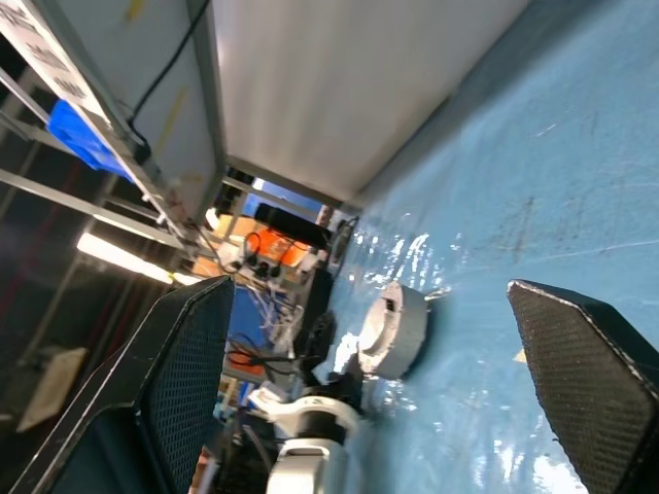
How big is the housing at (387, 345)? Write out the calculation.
True span ≈ 9.0 cm
Opposite edges: (373, 377), (413, 289)
Span in the image = √((413 − 373)² + (377 − 289)²) = 97 px
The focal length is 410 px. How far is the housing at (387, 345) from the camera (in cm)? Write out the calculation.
Distance = focal length × true span / span in the image = 410 × 9.0 / 97 = 38.0 cm
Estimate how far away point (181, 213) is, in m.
0.902
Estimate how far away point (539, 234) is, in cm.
27.3
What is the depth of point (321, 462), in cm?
33.4
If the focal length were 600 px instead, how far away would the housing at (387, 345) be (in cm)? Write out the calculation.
Distance = focal length × true span / span in the image = 600 × 9.0 / 97 = 55.7 cm
